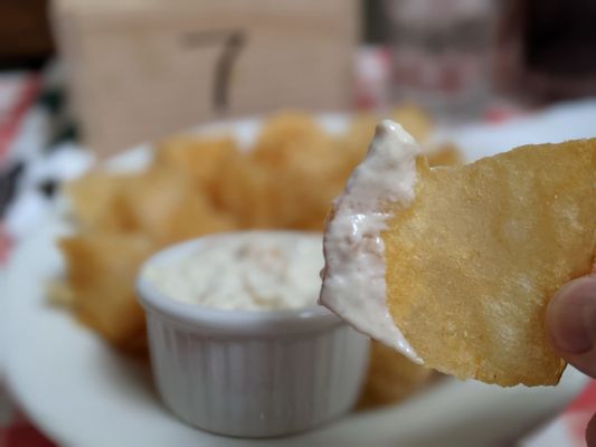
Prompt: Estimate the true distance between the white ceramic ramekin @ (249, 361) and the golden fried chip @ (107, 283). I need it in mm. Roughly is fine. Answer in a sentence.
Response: The segment joining the white ceramic ramekin @ (249, 361) and the golden fried chip @ (107, 283) has a length of 76 mm.

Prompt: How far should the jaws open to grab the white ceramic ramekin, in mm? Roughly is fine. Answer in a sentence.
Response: Width-wise, the white ceramic ramekin comes in at 60 mm.

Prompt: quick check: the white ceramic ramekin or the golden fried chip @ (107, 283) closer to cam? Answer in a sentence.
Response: Of the white ceramic ramekin and the golden fried chip @ (107, 283), the one in front from the camera's view is the white ceramic ramekin.

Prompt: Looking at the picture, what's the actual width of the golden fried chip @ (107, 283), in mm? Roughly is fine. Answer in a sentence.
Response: To grasp the golden fried chip @ (107, 283), the gripper must open about 38 mm.

